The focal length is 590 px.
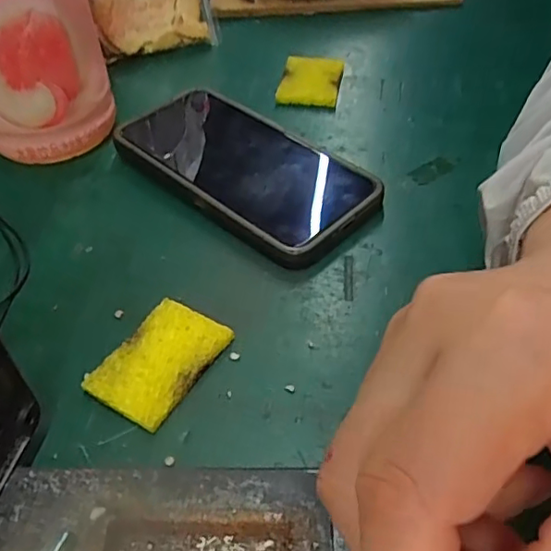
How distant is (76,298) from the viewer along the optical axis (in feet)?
0.935

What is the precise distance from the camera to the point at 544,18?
0.561 m

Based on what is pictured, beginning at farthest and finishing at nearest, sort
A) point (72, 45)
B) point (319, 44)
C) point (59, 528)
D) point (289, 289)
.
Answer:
point (319, 44), point (72, 45), point (289, 289), point (59, 528)

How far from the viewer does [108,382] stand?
246 mm

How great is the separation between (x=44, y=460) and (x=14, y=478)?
17mm

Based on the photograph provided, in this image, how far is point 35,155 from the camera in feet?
1.157

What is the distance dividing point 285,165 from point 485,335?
0.227 m

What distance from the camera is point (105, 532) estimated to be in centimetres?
19.7

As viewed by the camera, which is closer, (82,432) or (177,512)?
(177,512)

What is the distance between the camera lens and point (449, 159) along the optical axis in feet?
1.150

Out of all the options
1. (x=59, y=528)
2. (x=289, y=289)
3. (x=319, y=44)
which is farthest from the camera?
(x=319, y=44)

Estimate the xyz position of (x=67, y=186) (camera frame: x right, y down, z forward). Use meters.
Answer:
(-0.124, -0.053, 0.351)

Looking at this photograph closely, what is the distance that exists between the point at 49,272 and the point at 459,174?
23.2 centimetres

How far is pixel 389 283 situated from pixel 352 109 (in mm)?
154

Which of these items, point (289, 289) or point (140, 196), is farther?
point (140, 196)

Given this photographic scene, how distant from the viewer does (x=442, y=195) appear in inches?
12.84

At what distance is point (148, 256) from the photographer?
0.304 meters

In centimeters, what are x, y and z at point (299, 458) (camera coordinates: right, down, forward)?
(0.9, 7.0, 22.5)

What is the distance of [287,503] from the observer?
20.2 centimetres

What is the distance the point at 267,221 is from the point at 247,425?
109 millimetres

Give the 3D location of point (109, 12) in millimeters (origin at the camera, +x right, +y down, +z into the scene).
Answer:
(-120, -190, 425)

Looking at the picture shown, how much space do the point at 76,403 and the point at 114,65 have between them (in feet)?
0.934
